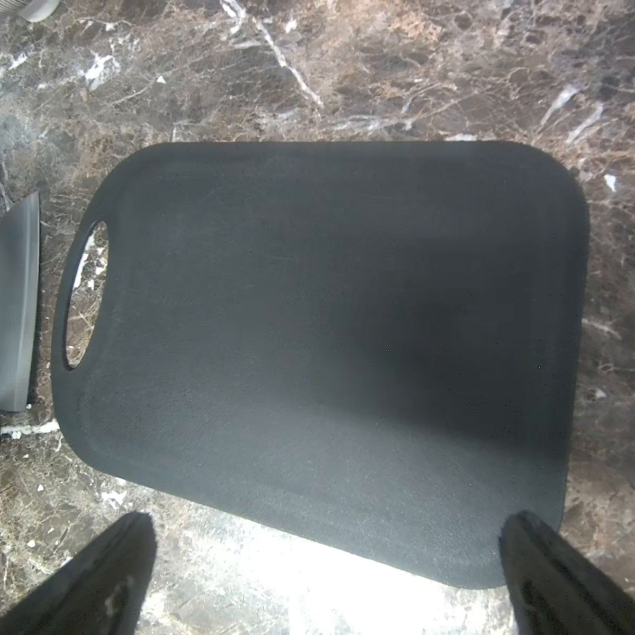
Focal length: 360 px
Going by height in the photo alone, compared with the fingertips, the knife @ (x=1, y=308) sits higher.
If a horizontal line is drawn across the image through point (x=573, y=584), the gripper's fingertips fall above it.
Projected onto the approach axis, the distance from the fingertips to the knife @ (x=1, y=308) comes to 17.4 centimeters.
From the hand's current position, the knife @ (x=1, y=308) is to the left.
